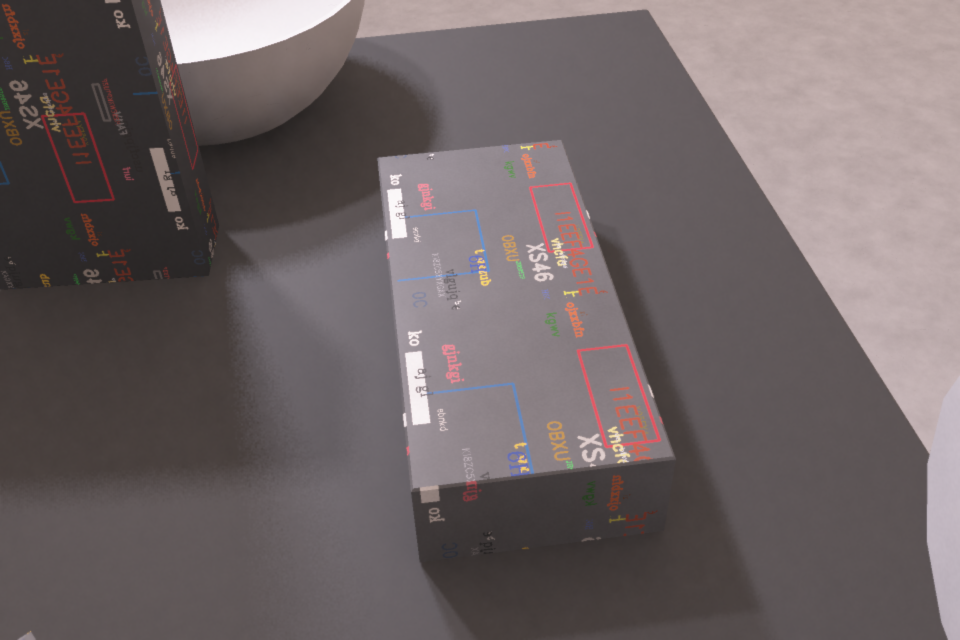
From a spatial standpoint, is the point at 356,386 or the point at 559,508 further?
the point at 356,386

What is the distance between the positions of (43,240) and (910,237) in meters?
1.706

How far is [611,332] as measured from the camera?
358mm

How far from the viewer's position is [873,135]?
81.57 inches

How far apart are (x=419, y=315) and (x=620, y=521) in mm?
105

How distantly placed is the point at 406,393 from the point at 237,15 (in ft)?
1.154

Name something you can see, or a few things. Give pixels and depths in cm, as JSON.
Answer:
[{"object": "box", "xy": [514, 358], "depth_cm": 35.0}]

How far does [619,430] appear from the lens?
1.064 ft

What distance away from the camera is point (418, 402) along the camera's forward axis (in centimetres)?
33.6

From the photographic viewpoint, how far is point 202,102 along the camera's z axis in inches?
18.34

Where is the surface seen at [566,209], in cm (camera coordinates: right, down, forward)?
(3.6, -4.6, 41.4)

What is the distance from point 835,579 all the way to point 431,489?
0.138m

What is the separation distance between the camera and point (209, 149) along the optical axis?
53.0cm

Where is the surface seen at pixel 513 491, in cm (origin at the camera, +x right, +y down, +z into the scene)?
(1.1, 5.5, 31.6)

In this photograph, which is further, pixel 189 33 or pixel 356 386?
pixel 189 33

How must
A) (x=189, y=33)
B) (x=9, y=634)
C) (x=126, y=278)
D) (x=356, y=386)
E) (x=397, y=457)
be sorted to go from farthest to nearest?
(x=189, y=33) > (x=126, y=278) > (x=356, y=386) > (x=397, y=457) > (x=9, y=634)

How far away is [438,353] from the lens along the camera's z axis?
0.353 metres

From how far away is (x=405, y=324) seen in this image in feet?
1.197
